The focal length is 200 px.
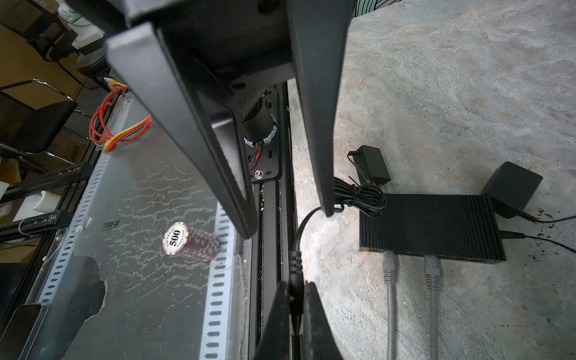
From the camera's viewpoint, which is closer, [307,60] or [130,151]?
[307,60]

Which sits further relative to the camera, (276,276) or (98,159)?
(98,159)

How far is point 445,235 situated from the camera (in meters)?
0.22

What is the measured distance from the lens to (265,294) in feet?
0.90

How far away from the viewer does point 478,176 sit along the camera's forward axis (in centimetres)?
26.3

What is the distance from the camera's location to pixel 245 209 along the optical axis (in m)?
0.09

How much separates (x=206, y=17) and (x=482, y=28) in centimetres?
50.3

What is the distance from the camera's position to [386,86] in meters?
0.36

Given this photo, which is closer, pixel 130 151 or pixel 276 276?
pixel 276 276

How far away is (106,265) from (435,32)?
73.3cm

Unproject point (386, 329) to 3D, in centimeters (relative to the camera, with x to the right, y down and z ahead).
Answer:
(9.9, 15.8, 22.5)

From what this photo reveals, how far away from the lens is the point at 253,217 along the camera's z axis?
0.324 ft

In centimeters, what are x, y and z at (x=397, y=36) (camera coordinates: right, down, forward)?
(20.2, -26.2, 40.5)

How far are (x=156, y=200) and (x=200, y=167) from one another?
0.41 m

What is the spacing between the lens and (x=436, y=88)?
0.33 metres

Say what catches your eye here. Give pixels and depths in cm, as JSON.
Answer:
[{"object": "narrow ribbed black switch", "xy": [430, 227], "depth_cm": 23.0}, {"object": "bundled power adapter", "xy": [370, 165], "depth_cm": 27.4}, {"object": "black barrel plug", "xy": [294, 271], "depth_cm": 9.4}]

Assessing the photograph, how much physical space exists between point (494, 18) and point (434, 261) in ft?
1.39

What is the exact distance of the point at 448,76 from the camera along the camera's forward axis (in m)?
0.34
